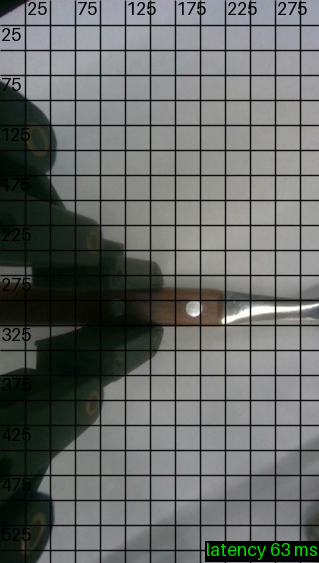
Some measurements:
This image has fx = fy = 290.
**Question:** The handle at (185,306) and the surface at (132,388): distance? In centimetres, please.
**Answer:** 5.0 cm

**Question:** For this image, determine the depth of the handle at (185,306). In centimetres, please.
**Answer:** 8.9 cm

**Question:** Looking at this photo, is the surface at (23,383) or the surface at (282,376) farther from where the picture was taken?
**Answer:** the surface at (282,376)

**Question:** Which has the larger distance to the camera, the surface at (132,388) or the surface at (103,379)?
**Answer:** the surface at (132,388)

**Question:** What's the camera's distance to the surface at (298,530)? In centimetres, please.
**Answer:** 11.5 cm

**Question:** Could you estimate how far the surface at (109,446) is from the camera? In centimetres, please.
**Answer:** 11.7 cm

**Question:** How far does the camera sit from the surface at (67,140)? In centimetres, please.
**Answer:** 12.2 cm

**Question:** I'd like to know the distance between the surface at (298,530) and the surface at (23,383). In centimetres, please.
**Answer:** 12.7 cm

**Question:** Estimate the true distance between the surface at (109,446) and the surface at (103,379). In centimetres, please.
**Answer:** 6.6 cm

